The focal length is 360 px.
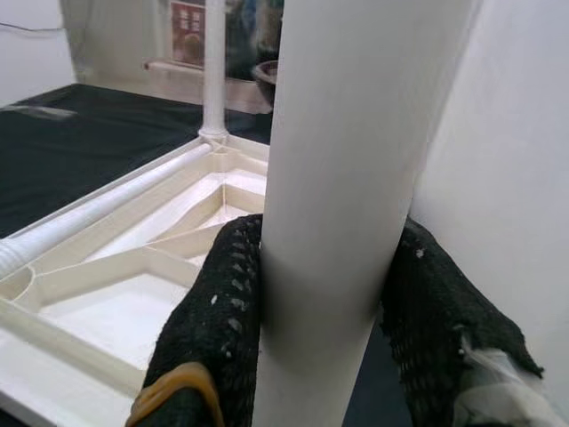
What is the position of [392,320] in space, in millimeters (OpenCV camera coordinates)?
(22, 24, 77)

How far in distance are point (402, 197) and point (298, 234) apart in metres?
0.02

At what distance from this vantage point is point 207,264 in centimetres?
7.1

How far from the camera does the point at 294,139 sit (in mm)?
66

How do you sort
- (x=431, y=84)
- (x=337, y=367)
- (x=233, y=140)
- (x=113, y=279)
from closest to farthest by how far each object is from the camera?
1. (x=431, y=84)
2. (x=337, y=367)
3. (x=113, y=279)
4. (x=233, y=140)

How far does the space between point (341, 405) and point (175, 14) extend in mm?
1185

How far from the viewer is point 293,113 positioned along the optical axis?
0.214 feet

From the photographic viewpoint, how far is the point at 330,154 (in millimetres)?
63

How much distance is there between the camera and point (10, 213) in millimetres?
420

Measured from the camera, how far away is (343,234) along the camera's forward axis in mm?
68

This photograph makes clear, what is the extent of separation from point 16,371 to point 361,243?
0.952ft

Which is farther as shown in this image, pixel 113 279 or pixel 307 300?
pixel 113 279

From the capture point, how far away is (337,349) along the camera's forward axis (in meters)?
0.08

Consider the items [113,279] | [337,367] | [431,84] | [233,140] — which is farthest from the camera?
[233,140]

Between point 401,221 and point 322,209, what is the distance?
0.02 m

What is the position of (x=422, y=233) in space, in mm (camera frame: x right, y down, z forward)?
(29, 5, 76)

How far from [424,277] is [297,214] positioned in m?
0.03

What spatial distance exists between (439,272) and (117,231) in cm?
41.0

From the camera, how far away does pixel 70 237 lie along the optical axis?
38.2cm

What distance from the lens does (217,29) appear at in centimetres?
55.8

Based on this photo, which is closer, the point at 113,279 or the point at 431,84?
the point at 431,84

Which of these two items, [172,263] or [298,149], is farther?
[172,263]

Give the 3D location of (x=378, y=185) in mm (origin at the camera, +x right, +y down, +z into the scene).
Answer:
(16, -4, 65)
